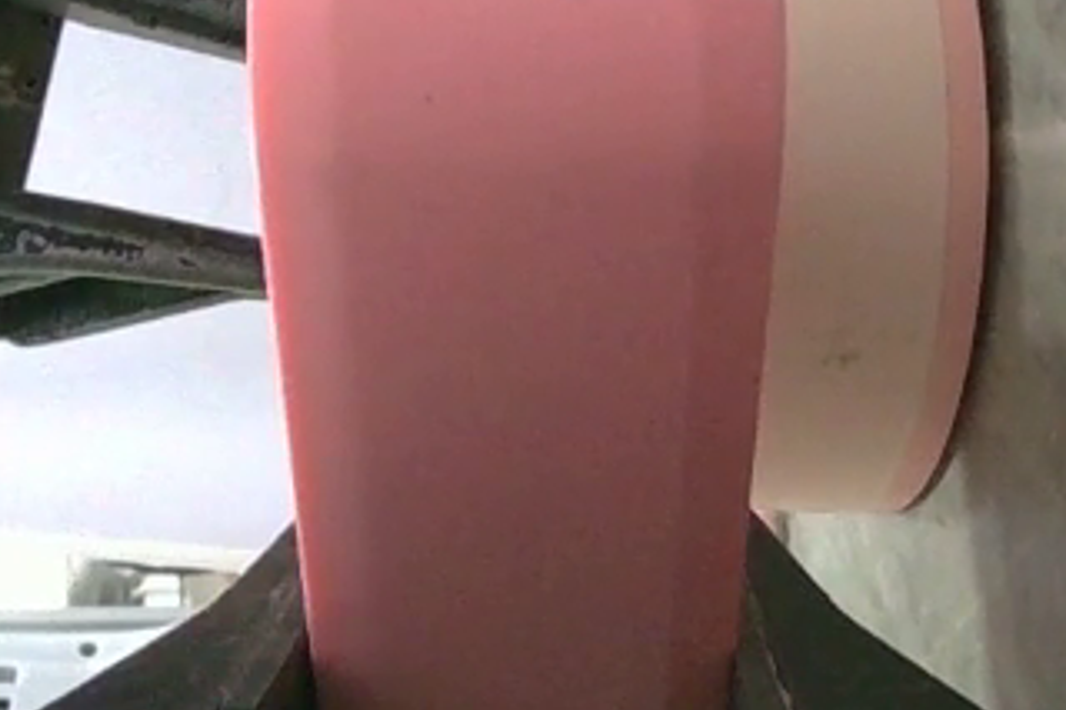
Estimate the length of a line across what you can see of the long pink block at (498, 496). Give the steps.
Real span ≈ 2.9 cm
Edge pixels: (298, 496), (744, 496)
Span in pixels = 744 - 298 = 446 px
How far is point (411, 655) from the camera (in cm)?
10.0
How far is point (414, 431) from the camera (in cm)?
9.1
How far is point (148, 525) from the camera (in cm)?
84.9
